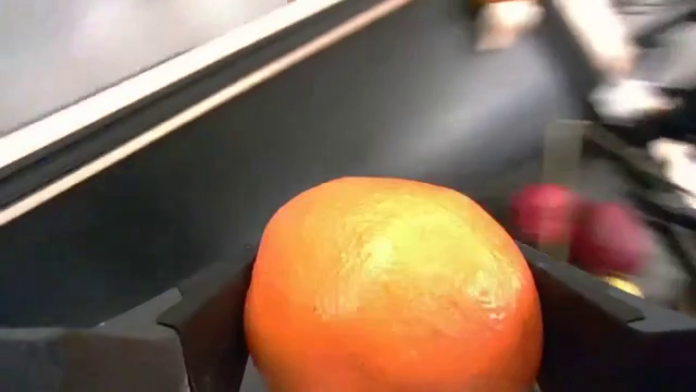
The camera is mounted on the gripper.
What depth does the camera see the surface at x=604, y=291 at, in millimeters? 72 millimeters
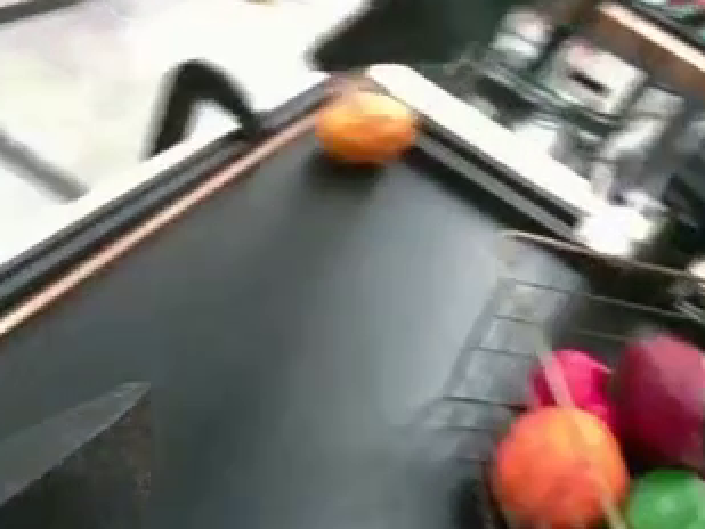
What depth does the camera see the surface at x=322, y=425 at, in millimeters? 451 millimeters
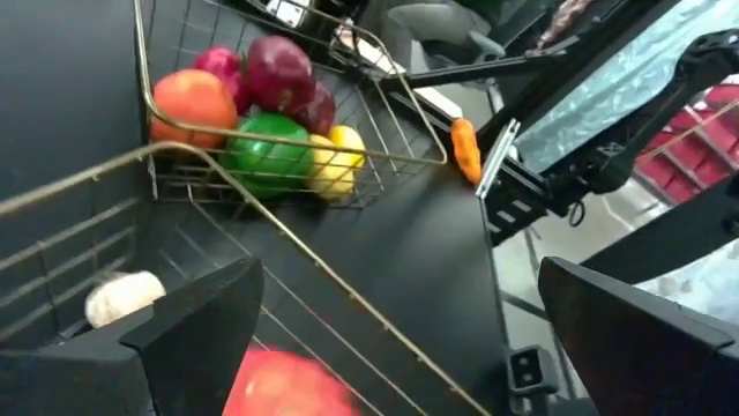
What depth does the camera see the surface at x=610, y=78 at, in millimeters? 2697 millimeters
